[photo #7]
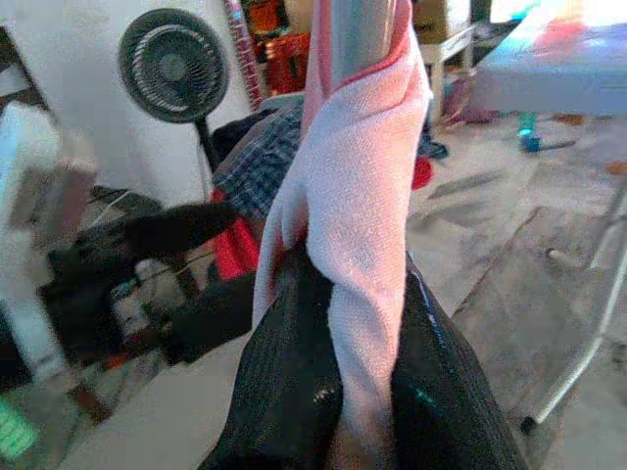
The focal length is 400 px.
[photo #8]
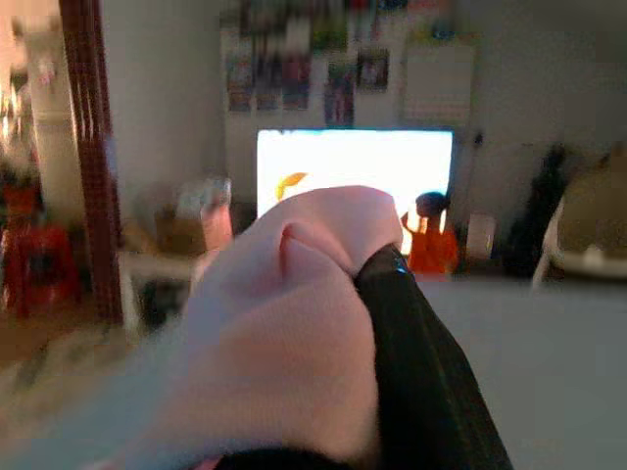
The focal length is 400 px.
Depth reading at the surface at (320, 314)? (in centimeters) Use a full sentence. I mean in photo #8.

The distance from the camera to the surface at (320, 314) is 6.4 cm.

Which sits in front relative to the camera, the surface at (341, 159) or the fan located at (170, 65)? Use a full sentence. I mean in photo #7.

Comparing the surface at (341, 159) with the fan located at (170, 65), the nearer to the camera is the surface at (341, 159).

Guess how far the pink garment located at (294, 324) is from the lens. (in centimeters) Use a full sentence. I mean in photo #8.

Measured from the camera, the pink garment located at (294, 324) is 6.4 cm away.

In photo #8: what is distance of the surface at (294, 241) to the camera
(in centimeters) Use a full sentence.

The camera sees the surface at (294, 241) at a depth of 8.0 cm.

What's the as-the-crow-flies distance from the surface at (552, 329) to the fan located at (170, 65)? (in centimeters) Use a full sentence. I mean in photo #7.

The real-world distance between the surface at (552, 329) and the fan located at (170, 65) is approximately 110.2 cm.

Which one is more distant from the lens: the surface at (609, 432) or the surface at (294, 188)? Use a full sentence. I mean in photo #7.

For the surface at (609, 432) versus the surface at (294, 188), the deeper object is the surface at (609, 432).

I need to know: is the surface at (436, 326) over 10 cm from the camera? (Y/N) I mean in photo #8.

N.

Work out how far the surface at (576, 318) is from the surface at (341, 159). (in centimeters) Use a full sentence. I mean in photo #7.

Between the surface at (576, 318) and the surface at (341, 159), the distance is 112.7 cm.

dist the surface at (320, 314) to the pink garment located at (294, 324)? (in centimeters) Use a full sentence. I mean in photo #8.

The surface at (320, 314) and the pink garment located at (294, 324) are 0.5 cm apart.

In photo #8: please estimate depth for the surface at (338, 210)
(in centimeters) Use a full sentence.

Looking through the camera, the surface at (338, 210) is about 9.2 cm away.

